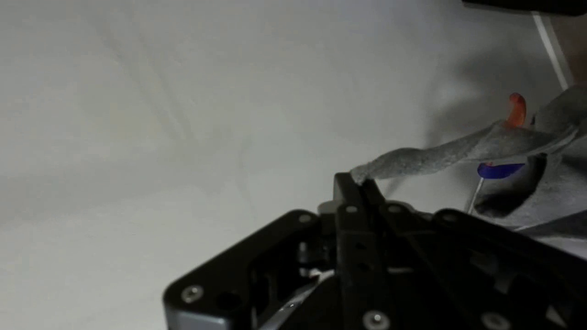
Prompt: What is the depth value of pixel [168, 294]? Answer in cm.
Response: 8.5 cm

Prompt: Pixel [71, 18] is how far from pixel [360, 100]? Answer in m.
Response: 0.638 m

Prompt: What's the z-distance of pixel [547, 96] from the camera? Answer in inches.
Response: 49.5 in

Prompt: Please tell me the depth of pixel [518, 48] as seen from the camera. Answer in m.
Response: 1.259 m

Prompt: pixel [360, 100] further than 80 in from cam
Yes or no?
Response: no

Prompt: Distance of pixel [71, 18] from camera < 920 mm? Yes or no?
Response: yes

